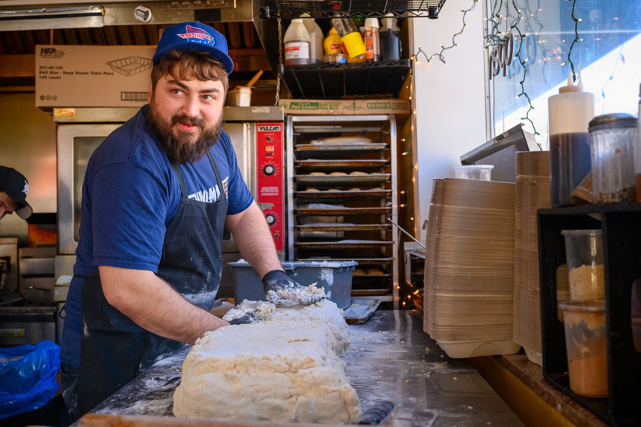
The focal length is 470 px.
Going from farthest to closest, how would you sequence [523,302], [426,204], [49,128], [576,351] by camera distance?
[49,128], [426,204], [523,302], [576,351]

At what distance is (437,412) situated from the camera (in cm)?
95

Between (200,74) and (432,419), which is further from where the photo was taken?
(200,74)

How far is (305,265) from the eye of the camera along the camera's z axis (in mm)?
1906

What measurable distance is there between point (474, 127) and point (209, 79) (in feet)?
6.42

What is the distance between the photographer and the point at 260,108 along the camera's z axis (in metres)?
3.15

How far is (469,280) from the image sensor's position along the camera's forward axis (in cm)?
118

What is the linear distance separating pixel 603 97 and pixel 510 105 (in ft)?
3.42

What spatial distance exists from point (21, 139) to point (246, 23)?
2154 millimetres

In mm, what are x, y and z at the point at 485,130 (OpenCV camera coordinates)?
(1034, -521, 2975)

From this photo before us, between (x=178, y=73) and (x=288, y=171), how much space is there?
5.23 ft

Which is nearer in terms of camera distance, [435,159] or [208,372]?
[208,372]

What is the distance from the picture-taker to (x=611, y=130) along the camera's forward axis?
0.75m

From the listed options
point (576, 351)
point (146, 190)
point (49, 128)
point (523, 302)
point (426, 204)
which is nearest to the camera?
point (576, 351)

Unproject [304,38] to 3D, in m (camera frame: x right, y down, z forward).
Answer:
(-0.10, -1.14, 3.08)

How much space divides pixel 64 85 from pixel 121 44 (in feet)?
3.59

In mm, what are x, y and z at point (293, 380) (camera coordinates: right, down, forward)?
(-50, 309, 879)

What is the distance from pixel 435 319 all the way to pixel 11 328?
3.04 metres

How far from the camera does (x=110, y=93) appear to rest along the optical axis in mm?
3141

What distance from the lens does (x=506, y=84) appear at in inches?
105

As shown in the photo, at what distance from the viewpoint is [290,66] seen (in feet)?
9.94

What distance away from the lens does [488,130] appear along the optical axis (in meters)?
2.97

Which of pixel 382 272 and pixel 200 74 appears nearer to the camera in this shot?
pixel 200 74
